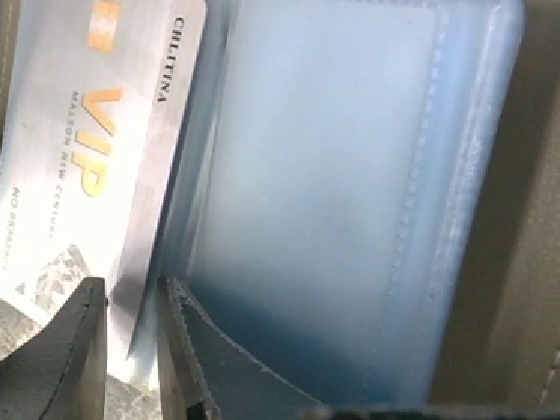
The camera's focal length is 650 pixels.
additional distance the point at (29, 273) beyond the point at (437, 228): 55 mm
camera depth of the point at (244, 163): 129 mm
the point at (325, 11) camera range: 117 mm
range to the point at (91, 166): 150 mm
